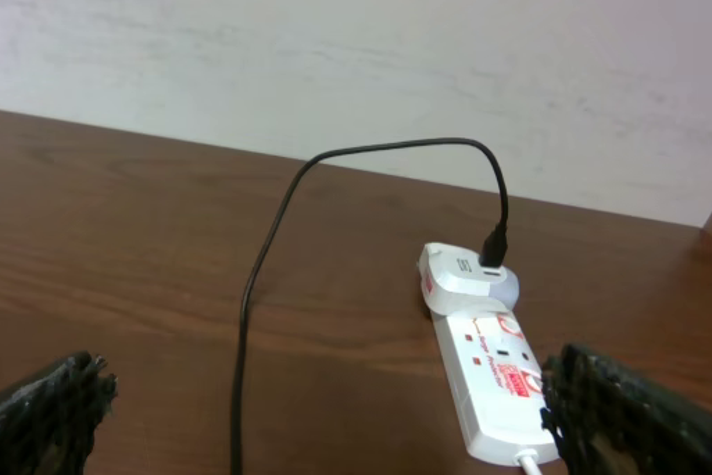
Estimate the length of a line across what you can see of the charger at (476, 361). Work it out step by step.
Real size ≈ 6.1 cm
Opposite edges: (446, 369), (529, 348)
Size in the image = √((529 − 446)² + (369 − 348)²) = 86 px
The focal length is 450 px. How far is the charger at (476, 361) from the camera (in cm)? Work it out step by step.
Distance = focal length × real size ÷ size in the image = 450 × 6.1 ÷ 86 = 31.9 cm
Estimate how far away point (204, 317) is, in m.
0.34
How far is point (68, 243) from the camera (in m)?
0.39
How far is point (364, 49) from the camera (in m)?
0.55
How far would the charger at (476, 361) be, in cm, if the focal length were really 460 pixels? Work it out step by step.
Distance = focal length × real size ÷ size in the image = 460 × 6.1 ÷ 86 = 32.6 cm
